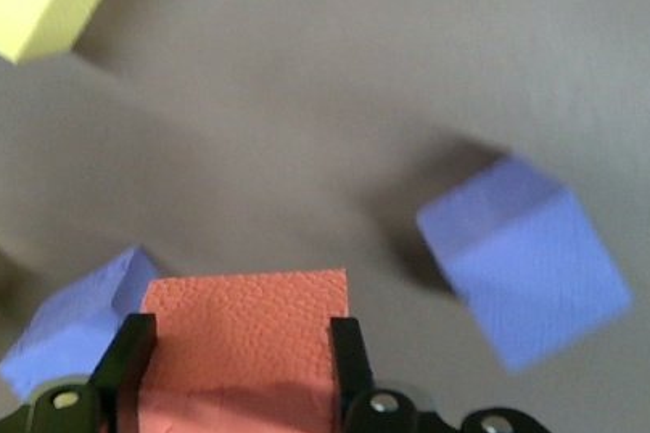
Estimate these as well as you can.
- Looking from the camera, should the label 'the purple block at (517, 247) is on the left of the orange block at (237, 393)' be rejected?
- yes
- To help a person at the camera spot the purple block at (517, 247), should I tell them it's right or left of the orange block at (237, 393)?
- right
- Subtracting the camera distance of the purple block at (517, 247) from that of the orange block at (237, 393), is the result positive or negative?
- negative
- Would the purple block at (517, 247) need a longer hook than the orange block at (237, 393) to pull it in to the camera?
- yes
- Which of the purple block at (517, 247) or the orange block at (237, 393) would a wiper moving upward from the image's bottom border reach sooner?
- the orange block
